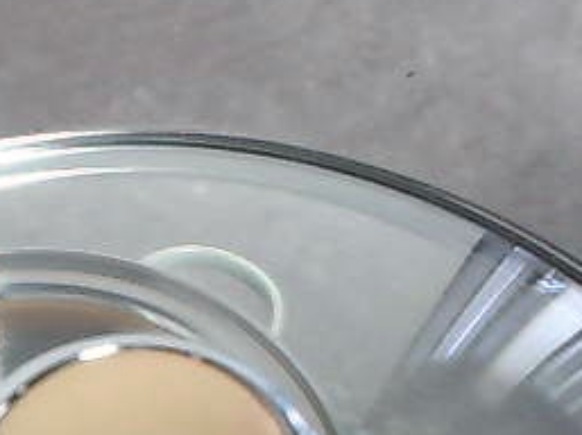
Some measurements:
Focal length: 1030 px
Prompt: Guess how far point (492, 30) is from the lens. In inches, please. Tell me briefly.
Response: It's about 31.2 inches away.

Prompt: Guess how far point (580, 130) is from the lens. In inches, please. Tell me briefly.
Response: It's about 28.5 inches away.

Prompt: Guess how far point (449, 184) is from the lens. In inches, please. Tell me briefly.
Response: It's about 26.4 inches away.

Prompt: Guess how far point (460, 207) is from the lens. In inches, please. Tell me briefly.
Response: It's about 7.9 inches away.

